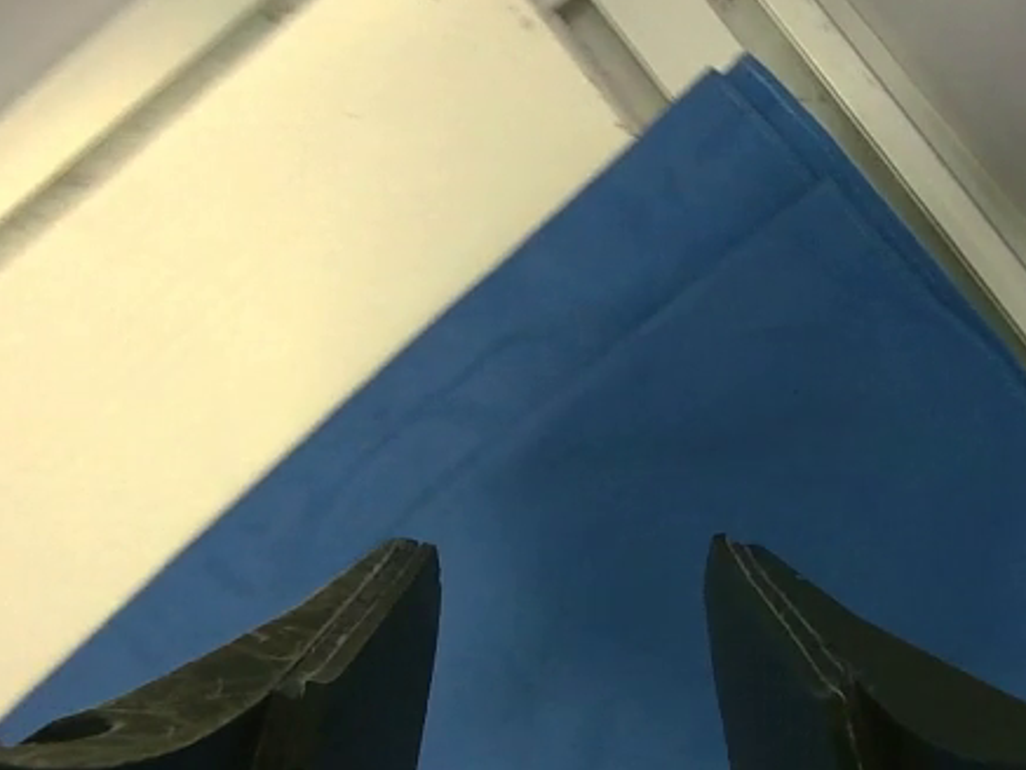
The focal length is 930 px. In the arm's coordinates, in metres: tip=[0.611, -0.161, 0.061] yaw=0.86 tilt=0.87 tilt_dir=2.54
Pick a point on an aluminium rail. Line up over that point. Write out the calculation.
Aluminium rail: at (1001, 273)
Where the gripper would land: (584, 522)
Gap right in the picture ≈ 0.088 m
Gap up in the picture ≈ 0.052 m
Picture right, in the arm's axes = (cos(yaw), sin(yaw)) = (cos(0.86), sin(0.86)) = (0.652, 0.758)
Picture up, in the arm's axes = (-sin(yaw), cos(yaw)) = (-0.758, 0.652)
Move = gap right * picture right + gap up * picture up = 0.088 * (0.652, 0.758) + 0.052 * (-0.758, 0.652) = (0.018, 0.101) m
New position = tip + move = (0.611, -0.161) + (0.018, 0.101) = (0.629, -0.060) m
Distance to move = sqrt(0.018^2 + 0.101^2) = 0.103 m
Lined up to begin with (within 0.02 m)? 0.103 >= 0.02, so no
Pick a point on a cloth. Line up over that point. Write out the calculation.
Cloth: at (768, 411)
Where the gripper would land: (584, 522)
Gap right in the picture ≈ 0.037 m
Gap up in the picture ≈ 0.023 m
Picture right, in the arm's axes = (cos(yaw), sin(yaw)) = (cos(0.86), sin(0.86)) = (0.652, 0.758)
Picture up, in the arm's axes = (-sin(yaw), cos(yaw)) = (-0.758, 0.652)
Move = gap right * picture right + gap up * picture up = 0.037 * (0.652, 0.758) + 0.023 * (-0.758, 0.652) = (0.007, 0.043) m
New position = tip + move = (0.611, -0.161) + (0.007, 0.043) = (0.618, -0.118) m
Distance to move = sqrt(0.007^2 + 0.043^2) = 0.044 m
Lined up to begin with (within 0.02 m)? 0.044 >= 0.02, so no
